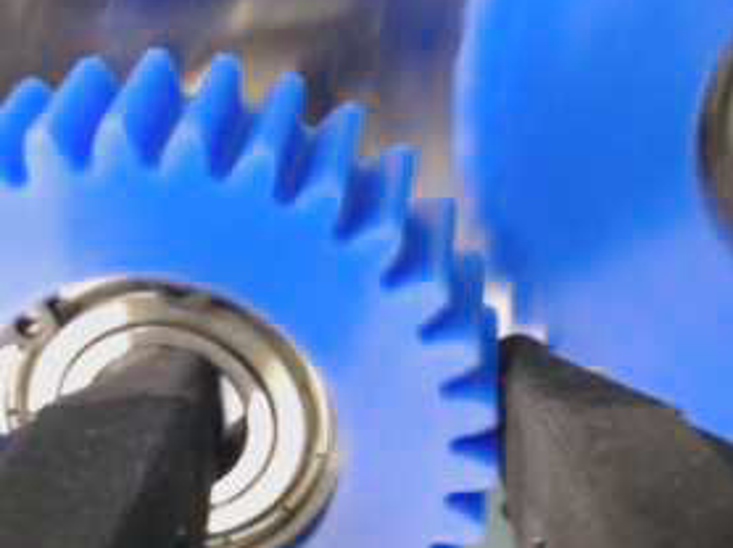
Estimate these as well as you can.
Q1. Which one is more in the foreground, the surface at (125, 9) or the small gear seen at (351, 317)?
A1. The small gear seen at (351, 317)

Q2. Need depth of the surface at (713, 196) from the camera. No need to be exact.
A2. 18 centimeters

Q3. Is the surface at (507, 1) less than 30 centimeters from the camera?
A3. Yes

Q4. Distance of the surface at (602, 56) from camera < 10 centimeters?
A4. No

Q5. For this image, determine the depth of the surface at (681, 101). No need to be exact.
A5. 17 centimeters

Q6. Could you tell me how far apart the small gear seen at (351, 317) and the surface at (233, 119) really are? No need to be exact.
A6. 2 centimeters

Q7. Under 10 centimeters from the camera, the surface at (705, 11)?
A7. No

